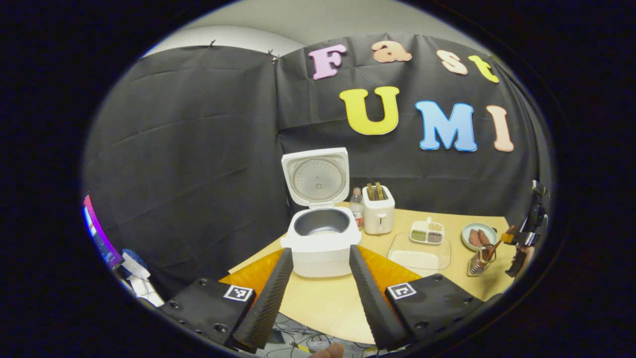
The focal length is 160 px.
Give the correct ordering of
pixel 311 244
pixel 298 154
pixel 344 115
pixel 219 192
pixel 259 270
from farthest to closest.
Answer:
pixel 344 115 > pixel 219 192 > pixel 298 154 > pixel 311 244 > pixel 259 270

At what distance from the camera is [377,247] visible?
1.948 feet

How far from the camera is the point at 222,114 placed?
78.1cm

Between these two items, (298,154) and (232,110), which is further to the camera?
(232,110)

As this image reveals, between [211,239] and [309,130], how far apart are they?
1076 millimetres

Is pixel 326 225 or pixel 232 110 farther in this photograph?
pixel 232 110

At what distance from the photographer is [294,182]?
0.663 meters

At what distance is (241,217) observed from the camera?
0.962 metres

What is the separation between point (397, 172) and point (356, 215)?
1.410 ft

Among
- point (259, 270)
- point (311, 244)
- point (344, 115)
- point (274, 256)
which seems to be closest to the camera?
point (259, 270)

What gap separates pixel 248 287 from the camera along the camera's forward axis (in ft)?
0.228

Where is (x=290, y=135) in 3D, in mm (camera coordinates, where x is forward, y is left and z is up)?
(1180, 226, 401)

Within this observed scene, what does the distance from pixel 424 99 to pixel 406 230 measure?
829mm

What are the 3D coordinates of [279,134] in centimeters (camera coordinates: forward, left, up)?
(122.6, 32.3, 43.1)

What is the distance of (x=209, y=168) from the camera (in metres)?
0.766

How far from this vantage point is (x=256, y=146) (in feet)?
3.432

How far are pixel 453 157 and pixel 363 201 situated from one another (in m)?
0.623

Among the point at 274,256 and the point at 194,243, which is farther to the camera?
the point at 194,243

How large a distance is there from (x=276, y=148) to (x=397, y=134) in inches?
35.37

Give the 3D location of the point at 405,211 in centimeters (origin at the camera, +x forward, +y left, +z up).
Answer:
(82.8, -51.2, -20.6)

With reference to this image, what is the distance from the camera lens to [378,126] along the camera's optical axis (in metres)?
0.843

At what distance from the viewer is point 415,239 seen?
0.559 meters

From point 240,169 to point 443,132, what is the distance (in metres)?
1.286
